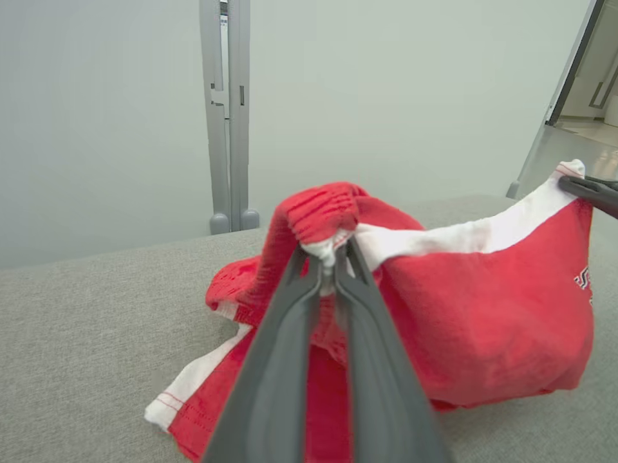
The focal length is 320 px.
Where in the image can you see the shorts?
(497, 321)

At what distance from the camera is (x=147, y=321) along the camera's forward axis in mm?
259

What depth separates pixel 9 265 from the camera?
0.553 metres

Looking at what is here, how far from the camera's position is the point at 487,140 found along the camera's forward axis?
91.6 cm

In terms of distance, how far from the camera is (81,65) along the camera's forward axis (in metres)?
0.461

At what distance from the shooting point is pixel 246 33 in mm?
529

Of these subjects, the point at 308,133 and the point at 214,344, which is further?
the point at 308,133

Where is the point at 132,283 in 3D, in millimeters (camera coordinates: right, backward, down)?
(-167, -301, 49)

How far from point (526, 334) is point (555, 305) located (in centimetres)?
5.2

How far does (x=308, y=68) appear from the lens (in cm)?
60.1

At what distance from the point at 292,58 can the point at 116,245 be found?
19.52 inches

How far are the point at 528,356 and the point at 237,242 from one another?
12.20 inches

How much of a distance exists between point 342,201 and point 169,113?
1.816 feet

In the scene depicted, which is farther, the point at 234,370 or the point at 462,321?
the point at 234,370

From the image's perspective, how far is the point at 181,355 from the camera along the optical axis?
0.234 m

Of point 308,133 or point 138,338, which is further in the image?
point 308,133

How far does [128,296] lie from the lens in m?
0.284

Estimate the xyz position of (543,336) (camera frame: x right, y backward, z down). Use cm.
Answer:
(10.8, -14.2, 4.9)
